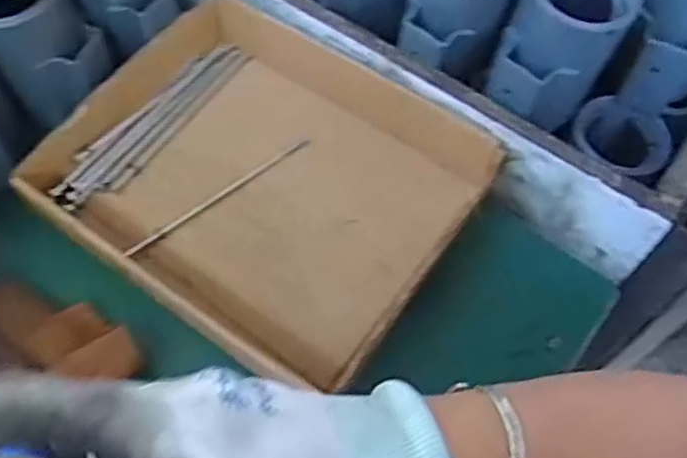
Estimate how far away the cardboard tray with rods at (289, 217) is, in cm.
56.1
